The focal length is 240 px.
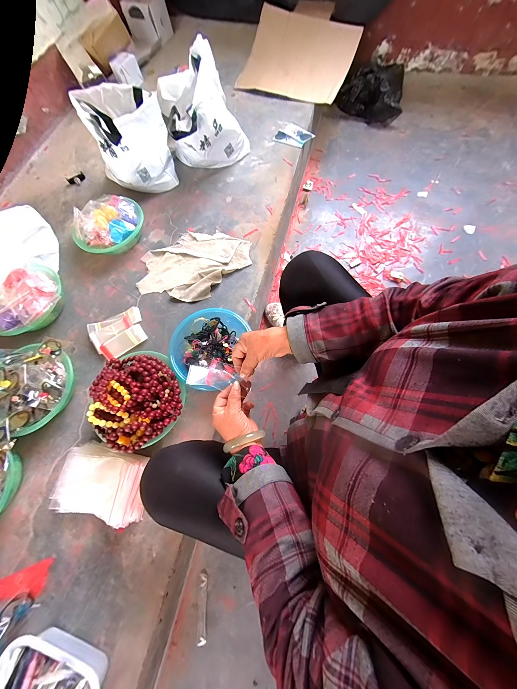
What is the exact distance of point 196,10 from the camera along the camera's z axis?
158.3cm

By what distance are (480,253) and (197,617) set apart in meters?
1.577

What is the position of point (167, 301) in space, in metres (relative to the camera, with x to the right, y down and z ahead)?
(-0.295, -0.141, 0.769)

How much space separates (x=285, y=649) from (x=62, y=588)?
633 millimetres

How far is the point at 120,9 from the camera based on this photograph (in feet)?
4.415

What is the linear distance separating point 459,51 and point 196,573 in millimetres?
2754

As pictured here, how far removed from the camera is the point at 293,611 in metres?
0.243

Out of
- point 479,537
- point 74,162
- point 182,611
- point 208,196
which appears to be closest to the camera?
point 479,537

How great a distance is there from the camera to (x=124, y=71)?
1.202 meters

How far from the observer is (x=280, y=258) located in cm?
102.9

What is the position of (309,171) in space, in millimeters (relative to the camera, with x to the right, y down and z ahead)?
(269, -915, 1229)

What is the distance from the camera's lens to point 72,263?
857 mm

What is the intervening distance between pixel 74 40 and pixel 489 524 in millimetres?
2066

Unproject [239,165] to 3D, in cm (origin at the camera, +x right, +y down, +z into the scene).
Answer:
(-8.0, -76.6, 100.0)

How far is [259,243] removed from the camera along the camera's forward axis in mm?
830

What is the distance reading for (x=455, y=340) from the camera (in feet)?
0.721

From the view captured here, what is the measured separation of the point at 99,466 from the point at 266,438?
18.33 inches

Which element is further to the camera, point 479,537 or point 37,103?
point 37,103

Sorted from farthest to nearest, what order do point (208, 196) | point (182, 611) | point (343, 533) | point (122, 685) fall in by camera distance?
1. point (208, 196)
2. point (182, 611)
3. point (122, 685)
4. point (343, 533)

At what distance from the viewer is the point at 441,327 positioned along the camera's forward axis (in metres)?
0.233

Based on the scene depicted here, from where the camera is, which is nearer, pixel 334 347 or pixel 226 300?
pixel 334 347

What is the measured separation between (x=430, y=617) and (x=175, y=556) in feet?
2.031

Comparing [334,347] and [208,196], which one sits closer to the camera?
[334,347]
